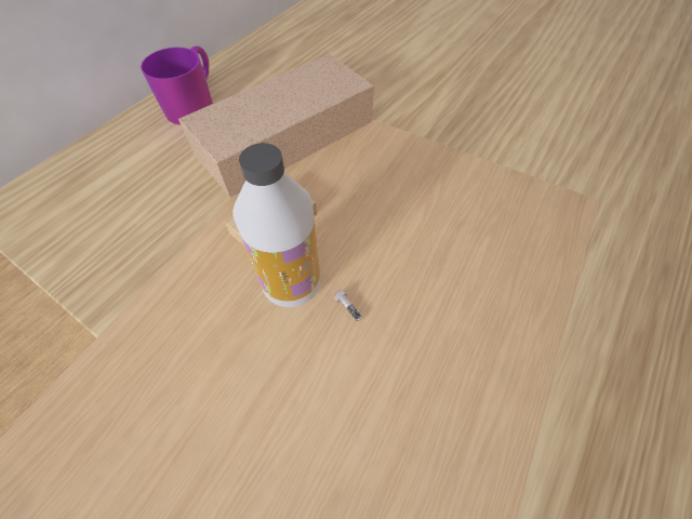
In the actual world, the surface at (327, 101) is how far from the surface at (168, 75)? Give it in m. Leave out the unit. 0.26
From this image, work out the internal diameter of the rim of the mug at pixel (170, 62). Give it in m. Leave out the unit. 0.07
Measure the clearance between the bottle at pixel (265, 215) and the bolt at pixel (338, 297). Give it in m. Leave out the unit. 0.02
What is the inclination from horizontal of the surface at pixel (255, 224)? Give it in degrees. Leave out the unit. 61
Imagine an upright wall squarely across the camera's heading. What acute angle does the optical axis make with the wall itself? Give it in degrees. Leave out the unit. 32
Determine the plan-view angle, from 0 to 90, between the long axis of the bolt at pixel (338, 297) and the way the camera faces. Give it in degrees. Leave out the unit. 37
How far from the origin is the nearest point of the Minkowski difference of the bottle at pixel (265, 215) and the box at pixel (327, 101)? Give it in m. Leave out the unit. 0.12
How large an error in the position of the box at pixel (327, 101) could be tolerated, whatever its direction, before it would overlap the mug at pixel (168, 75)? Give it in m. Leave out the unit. 0.06
